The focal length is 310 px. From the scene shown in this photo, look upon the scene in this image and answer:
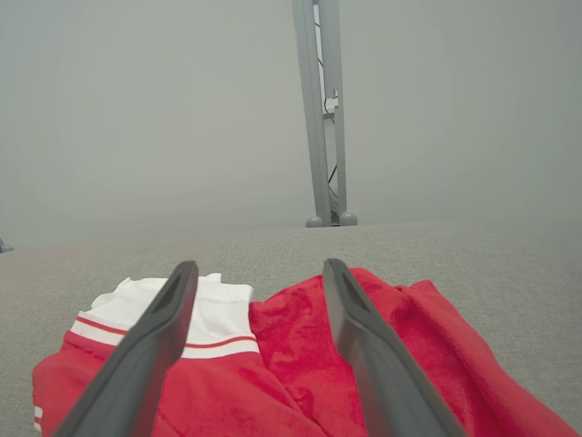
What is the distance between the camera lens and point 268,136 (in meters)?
0.67

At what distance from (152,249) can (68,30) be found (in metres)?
0.51

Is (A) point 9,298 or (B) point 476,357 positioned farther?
(A) point 9,298

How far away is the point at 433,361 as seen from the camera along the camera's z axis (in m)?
0.21

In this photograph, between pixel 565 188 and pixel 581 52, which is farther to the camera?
pixel 565 188

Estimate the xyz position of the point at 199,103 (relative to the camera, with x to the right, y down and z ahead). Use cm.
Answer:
(-18.9, -23.7, 64.3)

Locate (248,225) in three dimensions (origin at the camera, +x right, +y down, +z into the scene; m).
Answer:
(-0.106, 0.016, 0.767)

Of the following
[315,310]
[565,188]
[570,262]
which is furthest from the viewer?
[565,188]

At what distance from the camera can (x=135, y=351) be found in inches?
2.55

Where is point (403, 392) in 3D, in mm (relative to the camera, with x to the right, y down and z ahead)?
(22, 34, 62)

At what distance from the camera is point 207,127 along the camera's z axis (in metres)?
0.66

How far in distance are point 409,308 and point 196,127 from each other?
581 mm

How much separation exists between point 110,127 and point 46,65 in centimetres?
17.5

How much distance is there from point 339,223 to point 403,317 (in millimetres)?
524

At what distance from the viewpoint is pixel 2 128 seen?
69.2 centimetres

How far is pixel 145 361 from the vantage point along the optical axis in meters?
0.06

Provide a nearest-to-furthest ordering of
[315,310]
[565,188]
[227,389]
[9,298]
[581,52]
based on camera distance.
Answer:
[227,389]
[315,310]
[9,298]
[581,52]
[565,188]

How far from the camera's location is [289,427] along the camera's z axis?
16.4cm

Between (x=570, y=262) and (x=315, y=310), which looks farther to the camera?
(x=570, y=262)

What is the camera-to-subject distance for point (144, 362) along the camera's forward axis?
0.06 m

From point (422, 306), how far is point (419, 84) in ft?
1.64

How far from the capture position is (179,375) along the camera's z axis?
19.9 centimetres

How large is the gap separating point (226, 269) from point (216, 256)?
4.3 centimetres
